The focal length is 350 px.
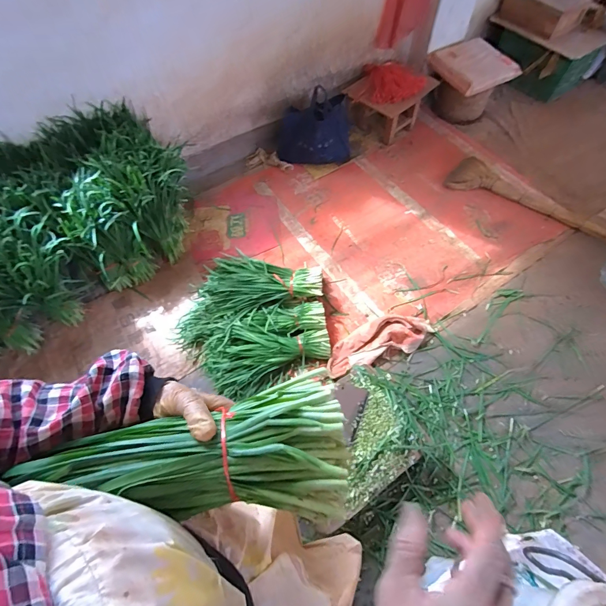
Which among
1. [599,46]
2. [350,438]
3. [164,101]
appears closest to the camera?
[350,438]

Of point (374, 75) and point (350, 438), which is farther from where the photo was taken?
point (374, 75)

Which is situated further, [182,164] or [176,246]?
[176,246]

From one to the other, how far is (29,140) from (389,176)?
4.941 feet

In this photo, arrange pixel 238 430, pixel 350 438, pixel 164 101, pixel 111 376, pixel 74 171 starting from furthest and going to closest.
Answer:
pixel 164 101, pixel 74 171, pixel 350 438, pixel 111 376, pixel 238 430

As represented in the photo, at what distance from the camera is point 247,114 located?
1.709 m

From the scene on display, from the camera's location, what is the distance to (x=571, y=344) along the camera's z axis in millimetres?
1326

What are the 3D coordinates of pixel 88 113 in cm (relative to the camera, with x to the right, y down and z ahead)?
(-79.9, -70.5, 130.3)

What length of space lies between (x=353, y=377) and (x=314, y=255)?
0.614 metres

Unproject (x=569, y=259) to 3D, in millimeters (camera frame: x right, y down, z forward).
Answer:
(1144, -187, 1506)

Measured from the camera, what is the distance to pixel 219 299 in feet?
4.238

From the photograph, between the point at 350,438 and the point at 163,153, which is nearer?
the point at 350,438

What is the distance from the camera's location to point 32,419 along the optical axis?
0.318 meters

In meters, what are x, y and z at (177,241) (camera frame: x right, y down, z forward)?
(-0.533, -0.261, 1.487)

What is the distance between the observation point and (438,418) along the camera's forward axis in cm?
120.5

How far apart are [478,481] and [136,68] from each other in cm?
184.8

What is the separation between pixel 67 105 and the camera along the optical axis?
1261 mm

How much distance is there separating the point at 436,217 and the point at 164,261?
1232mm

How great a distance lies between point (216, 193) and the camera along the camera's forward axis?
1713mm

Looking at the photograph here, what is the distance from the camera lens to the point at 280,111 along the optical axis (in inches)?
66.69

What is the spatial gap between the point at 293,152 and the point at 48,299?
49.51 inches

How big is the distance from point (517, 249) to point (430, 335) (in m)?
0.609

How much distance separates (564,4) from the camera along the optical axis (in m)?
1.895
